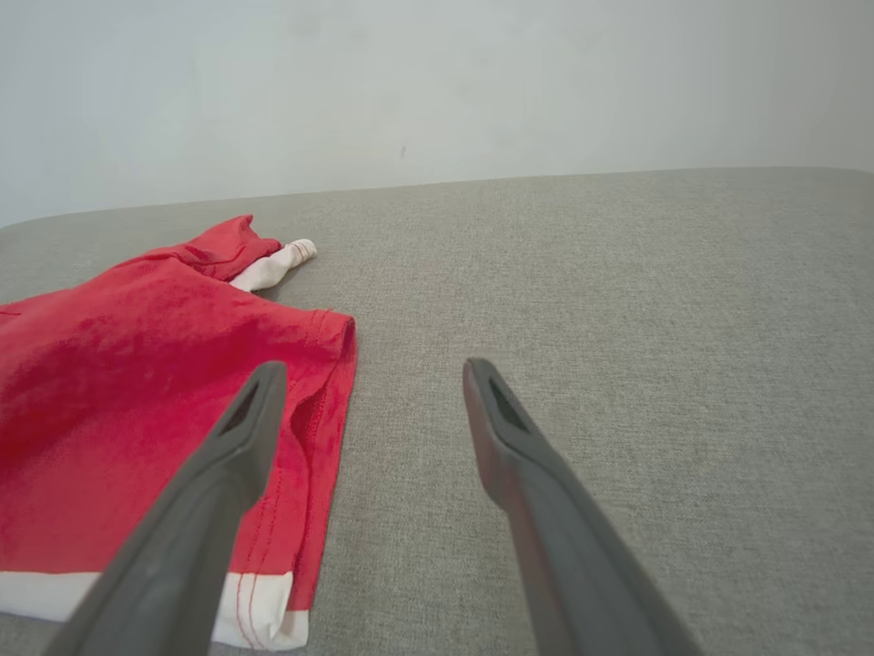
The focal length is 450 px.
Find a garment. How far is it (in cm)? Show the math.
Position in the image: (11, 426)
Opposite edges: (46, 618), (94, 279)
Span in the image = sqrt((94 - 46)**2 + (618 - 279)**2) = 342 px
True span ~ 14.6 cm
Depth = focal length * true span / span in the image = 450 * 14.6 / 342 = 19.2 cm
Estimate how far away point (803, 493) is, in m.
0.15
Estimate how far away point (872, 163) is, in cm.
48.6
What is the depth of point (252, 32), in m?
0.54
